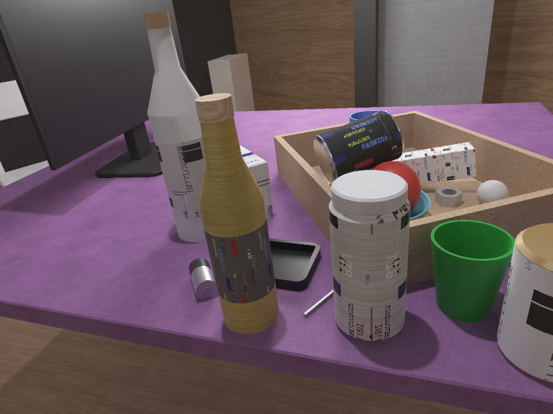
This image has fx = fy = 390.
(1) Compare the ball at pixel (491, 192) with the cup at pixel (468, 277): which one is closer to the camera?
Solution: the cup
(2) Compare the bottle at pixel (235, 223) with the battery at pixel (202, 279): which one is closer to the camera?
Solution: the bottle
(3) Compare pixel (374, 139) with pixel (464, 232): which one is closer to the camera?
Solution: pixel (464, 232)
(4) Compare pixel (61, 100) with pixel (189, 366): which one is closer to the camera?
Solution: pixel (61, 100)
(5) Compare pixel (413, 144) with pixel (278, 259): which one is closer to the camera?
Solution: pixel (278, 259)
